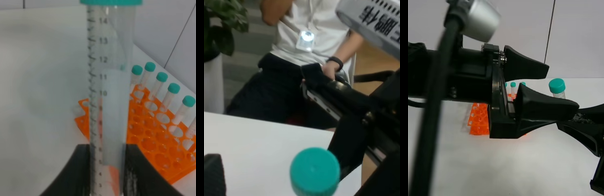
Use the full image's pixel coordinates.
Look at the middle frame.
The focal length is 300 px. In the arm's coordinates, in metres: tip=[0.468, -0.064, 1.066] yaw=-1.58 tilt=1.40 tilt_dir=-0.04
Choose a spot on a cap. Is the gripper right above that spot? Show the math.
Cap: at (314, 174)
Spot straight below the gripper: (338, 174)
Error right in the image ≈ -0.010 m
Error up in the image ≈ -0.001 m
Image right, in the arm's axes = (cos(yaw), sin(yaw)) = (cos(-1.58), sin(-1.58)) = (-0.009, -1.000)
Image up, in the arm's axes = (-sin(yaw), cos(yaw)) = (1.000, -0.009)
Move = error right × image right + error up × image up = -0.010 × (-0.009, -1.000) + (-0.001) × (1.000, -0.009) = (-0.001, 0.010) m
Goal = tip + move = (0.468, -0.064) + (-0.001, 0.010) = (0.467, -0.054) m
Distance to move = √((-0.001)² + 0.010²) = 0.010 m
Lined up (within 0.02 m)? 0.010 < 0.02, so yes
